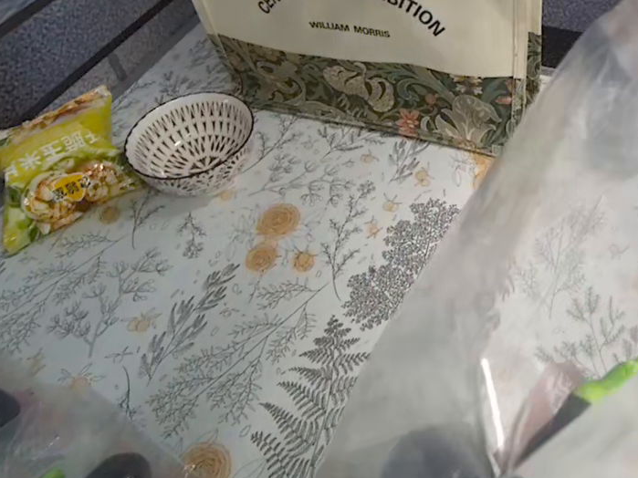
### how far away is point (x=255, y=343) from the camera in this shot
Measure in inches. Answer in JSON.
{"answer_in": 21.4}

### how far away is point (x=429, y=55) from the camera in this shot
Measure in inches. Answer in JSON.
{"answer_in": 22.3}

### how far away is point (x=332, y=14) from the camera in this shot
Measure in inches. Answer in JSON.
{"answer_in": 22.7}

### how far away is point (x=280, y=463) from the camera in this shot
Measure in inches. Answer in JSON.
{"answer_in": 18.9}

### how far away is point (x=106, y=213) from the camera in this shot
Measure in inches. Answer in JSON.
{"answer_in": 26.3}

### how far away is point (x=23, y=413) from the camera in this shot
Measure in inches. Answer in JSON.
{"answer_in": 21.4}

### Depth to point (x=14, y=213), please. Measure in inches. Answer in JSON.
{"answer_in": 25.3}

